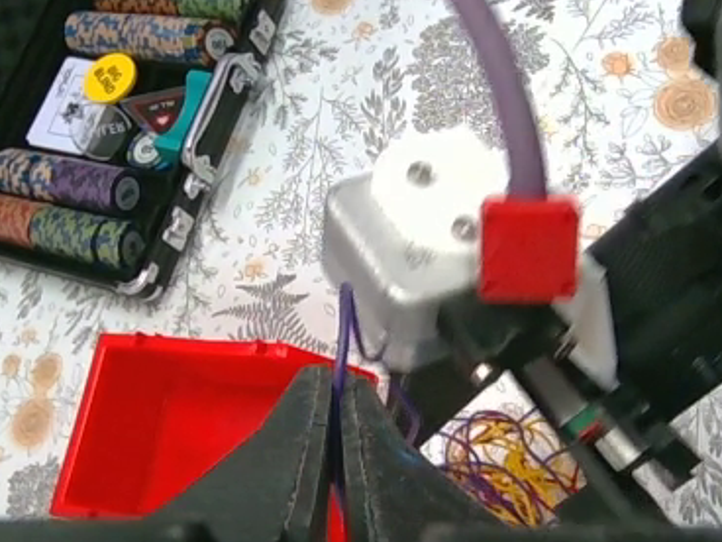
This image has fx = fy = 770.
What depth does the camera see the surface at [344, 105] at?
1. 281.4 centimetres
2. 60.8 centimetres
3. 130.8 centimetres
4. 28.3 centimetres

2.

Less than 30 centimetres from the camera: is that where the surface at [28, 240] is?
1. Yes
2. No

2.

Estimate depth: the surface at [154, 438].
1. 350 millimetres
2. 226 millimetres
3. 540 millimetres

3.

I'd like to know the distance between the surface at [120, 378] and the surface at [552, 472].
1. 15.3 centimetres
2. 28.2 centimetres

2.

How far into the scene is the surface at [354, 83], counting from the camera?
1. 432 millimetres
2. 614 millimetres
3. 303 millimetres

2.

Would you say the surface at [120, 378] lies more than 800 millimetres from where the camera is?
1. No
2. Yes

1.

